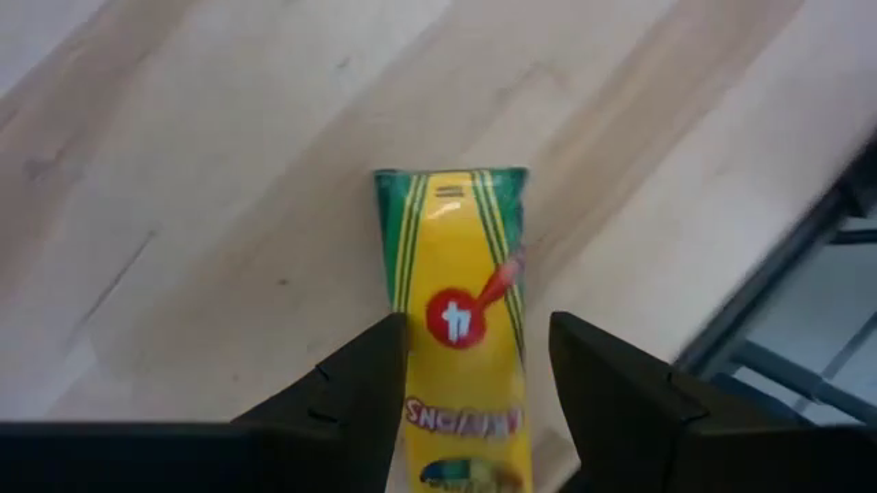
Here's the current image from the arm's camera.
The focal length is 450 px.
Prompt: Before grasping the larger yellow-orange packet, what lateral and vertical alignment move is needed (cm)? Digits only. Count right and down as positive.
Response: -0.9, -3.1

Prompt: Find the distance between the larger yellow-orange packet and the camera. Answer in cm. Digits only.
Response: 9.6

